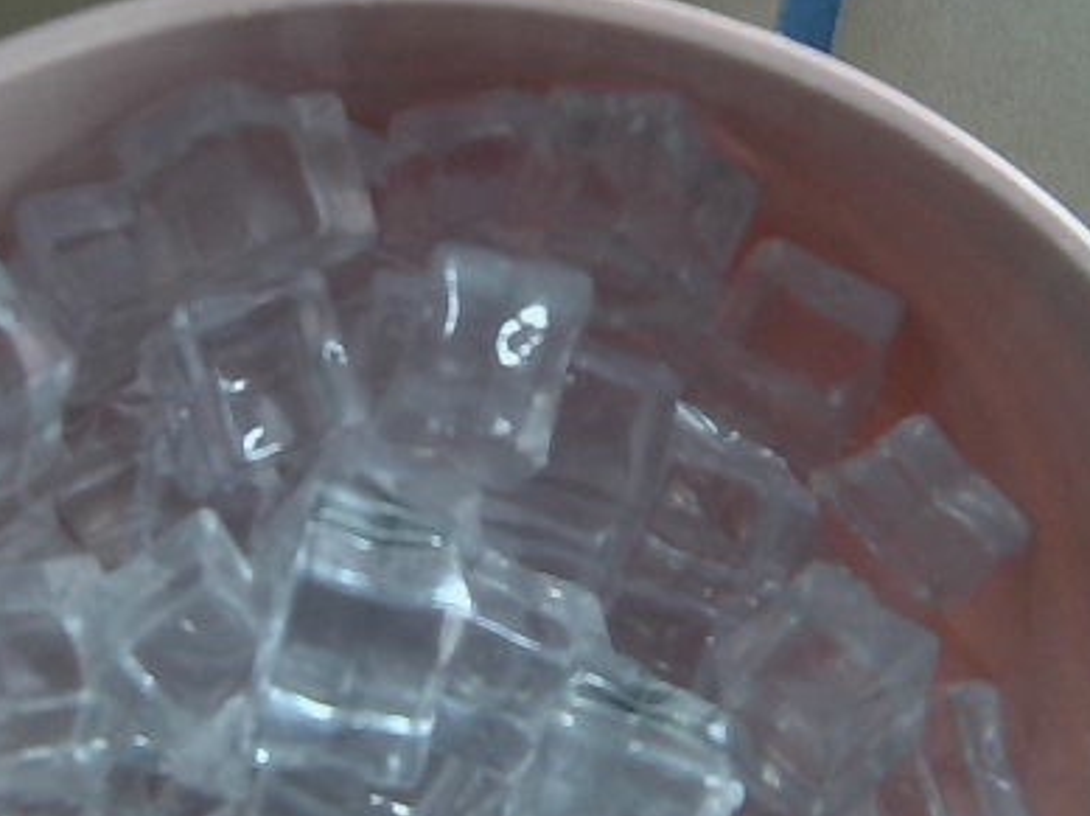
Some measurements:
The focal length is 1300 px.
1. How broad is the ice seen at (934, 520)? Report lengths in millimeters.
~23 mm
